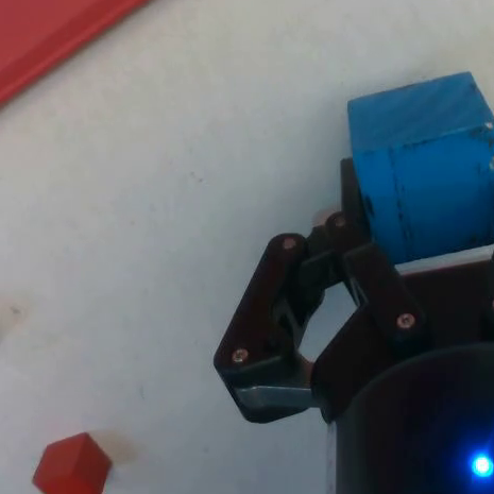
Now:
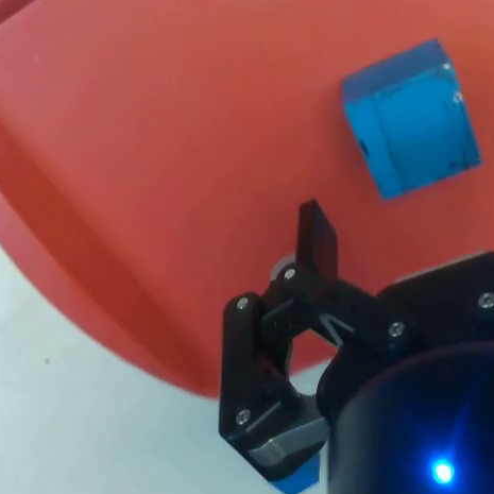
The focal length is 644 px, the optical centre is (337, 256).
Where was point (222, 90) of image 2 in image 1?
out of view
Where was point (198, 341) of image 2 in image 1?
out of view
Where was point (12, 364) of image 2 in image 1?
out of view
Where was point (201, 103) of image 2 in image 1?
out of view
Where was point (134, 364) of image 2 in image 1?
out of view
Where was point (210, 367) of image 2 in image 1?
out of view
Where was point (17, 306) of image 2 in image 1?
out of view
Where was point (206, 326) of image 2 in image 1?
out of view
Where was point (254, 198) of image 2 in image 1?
out of view
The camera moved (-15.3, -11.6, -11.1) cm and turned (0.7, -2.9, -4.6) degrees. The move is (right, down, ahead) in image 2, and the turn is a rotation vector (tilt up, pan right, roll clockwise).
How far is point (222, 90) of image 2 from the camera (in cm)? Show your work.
Match in image 1: out of view, so can't triangulate
Estimated depth ≈ 32.2 cm
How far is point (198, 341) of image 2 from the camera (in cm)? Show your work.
Match in image 1: out of view, so can't triangulate
Estimated depth ≈ 40.5 cm
